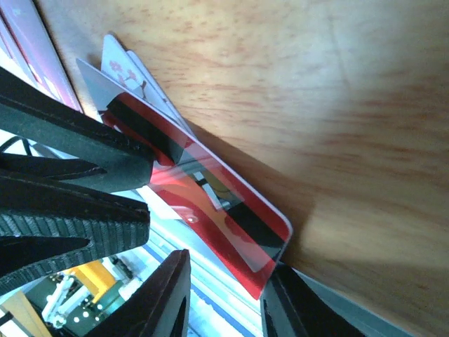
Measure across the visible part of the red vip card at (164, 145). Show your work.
Real size ≈ 8.3 cm
Endpoints: (86, 63), (275, 263)
Apparent size = √((275 − 86)² + (263 − 63)²) = 275 px
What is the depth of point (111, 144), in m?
0.082
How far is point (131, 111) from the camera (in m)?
0.085
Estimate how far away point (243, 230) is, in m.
0.075
